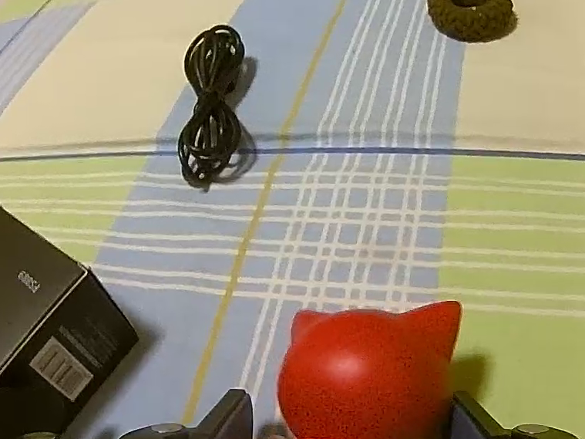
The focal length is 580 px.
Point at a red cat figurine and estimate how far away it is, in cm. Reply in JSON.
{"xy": [363, 387], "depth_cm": 11.9}
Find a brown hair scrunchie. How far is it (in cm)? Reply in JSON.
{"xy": [470, 8], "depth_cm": 28.8}
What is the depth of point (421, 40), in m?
0.28
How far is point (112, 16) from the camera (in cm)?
36.5
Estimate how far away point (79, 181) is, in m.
0.27
